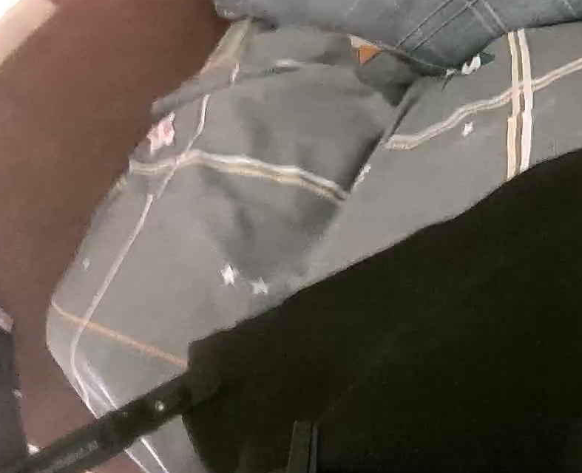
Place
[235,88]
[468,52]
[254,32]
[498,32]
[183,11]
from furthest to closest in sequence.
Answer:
[183,11] > [254,32] > [235,88] > [468,52] > [498,32]

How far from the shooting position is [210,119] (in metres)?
0.51

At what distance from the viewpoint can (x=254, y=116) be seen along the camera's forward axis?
484 millimetres

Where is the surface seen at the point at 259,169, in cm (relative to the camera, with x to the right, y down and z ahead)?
(-3.1, -6.6, 44.7)

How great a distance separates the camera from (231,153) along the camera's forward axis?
469 mm

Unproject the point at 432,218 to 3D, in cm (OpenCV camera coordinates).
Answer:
(9.1, -1.3, 28.4)

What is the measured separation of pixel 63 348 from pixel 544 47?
0.54 m

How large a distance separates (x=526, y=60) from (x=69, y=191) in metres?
0.60

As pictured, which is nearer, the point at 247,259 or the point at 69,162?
the point at 247,259

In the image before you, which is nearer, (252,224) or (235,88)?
(252,224)

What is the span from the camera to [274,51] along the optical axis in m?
0.52

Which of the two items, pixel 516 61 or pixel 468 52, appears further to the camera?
pixel 468 52

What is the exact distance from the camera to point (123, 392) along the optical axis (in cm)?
34.7

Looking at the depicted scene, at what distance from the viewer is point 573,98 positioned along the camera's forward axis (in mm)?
246

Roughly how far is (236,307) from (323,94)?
0.820ft

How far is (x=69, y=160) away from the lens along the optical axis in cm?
62.5

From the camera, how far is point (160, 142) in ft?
1.91

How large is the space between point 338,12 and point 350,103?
13.3 cm

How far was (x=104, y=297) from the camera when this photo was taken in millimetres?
429

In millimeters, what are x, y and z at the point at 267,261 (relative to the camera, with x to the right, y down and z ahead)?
(-20, 21, 389)

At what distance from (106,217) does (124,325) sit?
221 millimetres

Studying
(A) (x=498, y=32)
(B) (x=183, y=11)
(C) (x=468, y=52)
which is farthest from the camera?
(B) (x=183, y=11)

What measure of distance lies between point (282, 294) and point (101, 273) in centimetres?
22.1
